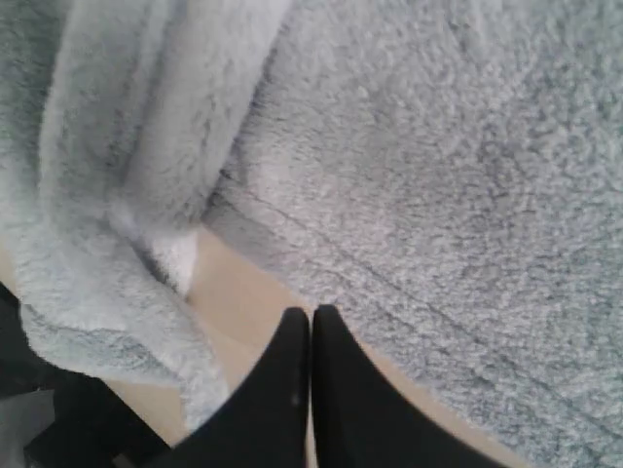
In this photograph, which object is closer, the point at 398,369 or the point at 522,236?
the point at 522,236

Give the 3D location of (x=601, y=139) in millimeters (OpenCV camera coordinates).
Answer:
(52, -13, 87)

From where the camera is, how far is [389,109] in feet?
0.355

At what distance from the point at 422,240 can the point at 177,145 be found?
69 mm

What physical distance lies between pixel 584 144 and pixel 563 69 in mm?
14

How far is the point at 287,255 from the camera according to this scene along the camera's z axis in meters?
0.142

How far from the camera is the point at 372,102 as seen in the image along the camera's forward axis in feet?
0.362

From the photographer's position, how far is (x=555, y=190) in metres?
0.094

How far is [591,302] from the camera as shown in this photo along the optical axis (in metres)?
0.098

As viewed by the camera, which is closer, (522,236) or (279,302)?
(522,236)

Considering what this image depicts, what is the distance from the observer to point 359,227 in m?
0.124

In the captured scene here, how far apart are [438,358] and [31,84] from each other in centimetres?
14.8

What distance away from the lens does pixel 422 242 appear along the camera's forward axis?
115 millimetres

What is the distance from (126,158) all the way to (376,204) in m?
0.079

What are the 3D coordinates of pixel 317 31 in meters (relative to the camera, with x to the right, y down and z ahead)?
(0.002, -0.042, 0.111)

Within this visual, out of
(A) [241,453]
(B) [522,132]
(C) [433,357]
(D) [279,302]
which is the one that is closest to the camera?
(A) [241,453]

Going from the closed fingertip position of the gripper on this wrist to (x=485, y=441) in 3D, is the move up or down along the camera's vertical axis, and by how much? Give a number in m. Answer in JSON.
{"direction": "down", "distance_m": 0.027}

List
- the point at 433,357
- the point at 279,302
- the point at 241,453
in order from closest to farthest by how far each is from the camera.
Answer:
1. the point at 241,453
2. the point at 433,357
3. the point at 279,302

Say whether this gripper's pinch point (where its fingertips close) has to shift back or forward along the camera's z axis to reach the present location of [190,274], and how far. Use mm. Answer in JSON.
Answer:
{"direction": "forward", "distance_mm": 61}

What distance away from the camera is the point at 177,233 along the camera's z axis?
158mm

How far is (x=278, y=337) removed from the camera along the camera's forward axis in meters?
0.098

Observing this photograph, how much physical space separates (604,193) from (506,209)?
0.018 metres

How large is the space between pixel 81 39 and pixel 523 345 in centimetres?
13.0

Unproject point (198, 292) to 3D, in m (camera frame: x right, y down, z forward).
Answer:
(-0.043, 0.030, 0.185)

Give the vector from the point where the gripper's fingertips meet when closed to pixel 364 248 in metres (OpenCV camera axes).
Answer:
(0.015, -0.023, 0.005)

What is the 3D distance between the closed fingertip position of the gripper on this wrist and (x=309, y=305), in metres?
0.025

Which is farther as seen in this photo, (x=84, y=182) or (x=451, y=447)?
(x=84, y=182)
